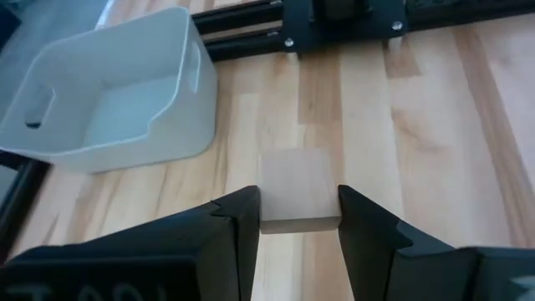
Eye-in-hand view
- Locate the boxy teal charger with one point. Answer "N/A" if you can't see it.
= N/A
